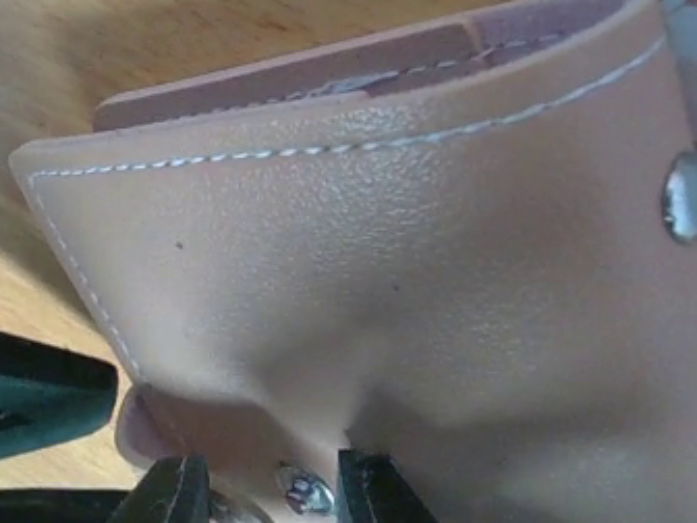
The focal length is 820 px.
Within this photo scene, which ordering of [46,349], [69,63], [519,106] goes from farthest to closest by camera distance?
[46,349] → [69,63] → [519,106]

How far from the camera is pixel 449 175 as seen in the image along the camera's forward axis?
0.064 meters

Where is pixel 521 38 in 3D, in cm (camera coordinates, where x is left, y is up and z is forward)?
(-1.4, 1.8, 6.7)

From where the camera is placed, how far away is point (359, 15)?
0.257 ft

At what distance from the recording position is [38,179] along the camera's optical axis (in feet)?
0.313

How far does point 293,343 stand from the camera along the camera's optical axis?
8.7cm

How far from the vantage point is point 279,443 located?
10.1cm

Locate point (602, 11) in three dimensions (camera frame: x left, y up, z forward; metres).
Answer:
(-0.019, 0.019, 0.063)

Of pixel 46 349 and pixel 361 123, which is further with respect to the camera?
pixel 46 349

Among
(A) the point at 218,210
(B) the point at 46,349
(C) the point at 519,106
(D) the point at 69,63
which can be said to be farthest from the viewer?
(B) the point at 46,349

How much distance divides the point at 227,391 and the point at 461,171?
0.162 ft

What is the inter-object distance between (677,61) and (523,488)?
0.042 metres

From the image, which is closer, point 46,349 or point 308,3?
point 308,3

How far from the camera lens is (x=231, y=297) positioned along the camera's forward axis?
0.088 metres

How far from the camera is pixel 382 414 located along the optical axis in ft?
0.283

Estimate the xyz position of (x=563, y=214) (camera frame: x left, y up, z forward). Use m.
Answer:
(-0.016, 0.004, 0.063)

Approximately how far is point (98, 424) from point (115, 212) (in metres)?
0.064

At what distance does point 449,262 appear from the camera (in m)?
0.069

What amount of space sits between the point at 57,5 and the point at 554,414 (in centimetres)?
7.7

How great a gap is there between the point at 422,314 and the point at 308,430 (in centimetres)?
2.9

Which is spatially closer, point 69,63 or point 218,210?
point 218,210

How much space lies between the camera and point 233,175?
0.076 metres

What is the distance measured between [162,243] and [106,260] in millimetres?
13
